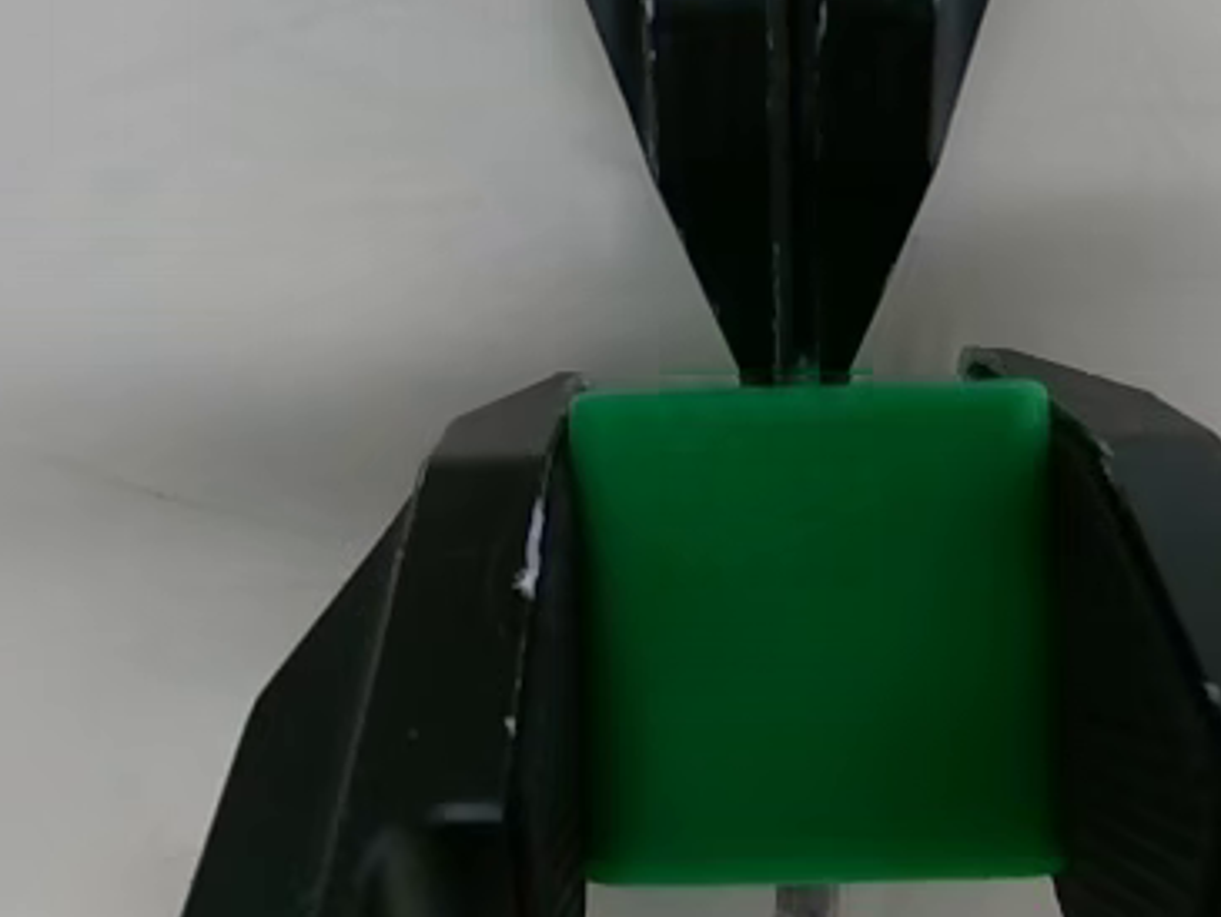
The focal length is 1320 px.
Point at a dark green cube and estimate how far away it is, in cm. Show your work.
Pixel: (807, 640)
Edges: (808, 386), (819, 881)
Apparent span = √((819 - 808)² + (881 - 386)²) = 495 px
Physical span ≈ 2.9 cm
Depth = focal length × physical span / apparent span = 1320 × 2.9 / 495 = 7.7 cm
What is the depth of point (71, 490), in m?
0.101
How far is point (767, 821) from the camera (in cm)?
7.6
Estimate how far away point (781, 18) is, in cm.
8.2
